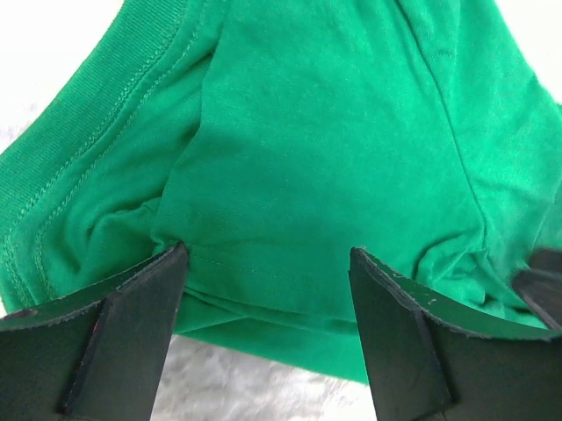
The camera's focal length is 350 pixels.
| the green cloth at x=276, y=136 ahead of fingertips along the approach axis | 4.1 centimeters |
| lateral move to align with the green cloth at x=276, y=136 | 0.4 centimeters right |
